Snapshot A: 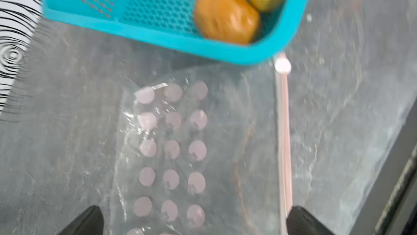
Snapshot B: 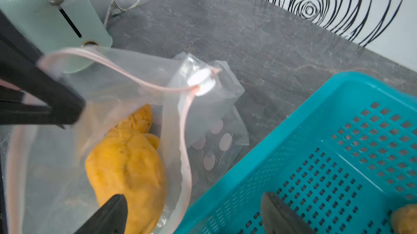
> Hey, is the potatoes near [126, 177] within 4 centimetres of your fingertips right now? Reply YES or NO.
NO
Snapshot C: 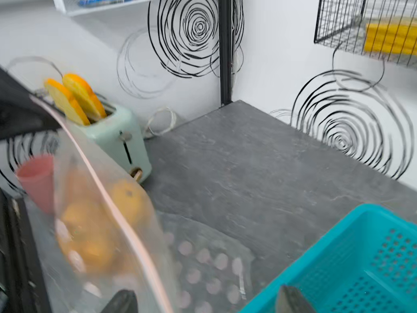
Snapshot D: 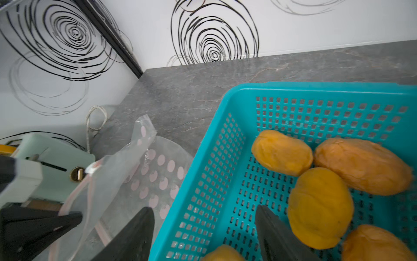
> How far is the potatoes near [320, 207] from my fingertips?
About 14.5 centimetres
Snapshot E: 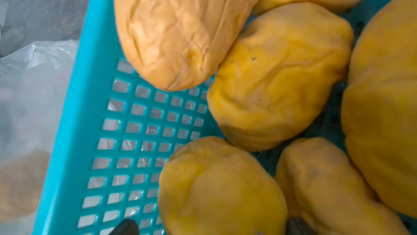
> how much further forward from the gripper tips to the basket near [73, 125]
About 2.8 centimetres
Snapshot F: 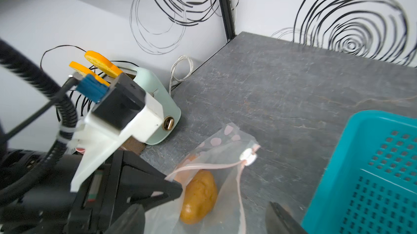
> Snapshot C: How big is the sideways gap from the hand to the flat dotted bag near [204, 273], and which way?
0.7 centimetres to the left
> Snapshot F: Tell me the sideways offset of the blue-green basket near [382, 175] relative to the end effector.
28.8 centimetres to the right
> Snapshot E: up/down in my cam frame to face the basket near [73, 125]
Up
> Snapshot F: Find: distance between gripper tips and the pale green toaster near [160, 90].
About 34.4 centimetres
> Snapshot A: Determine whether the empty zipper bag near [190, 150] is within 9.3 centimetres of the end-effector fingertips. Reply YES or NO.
NO
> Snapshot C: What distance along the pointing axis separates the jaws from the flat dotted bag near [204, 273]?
About 25.8 centimetres
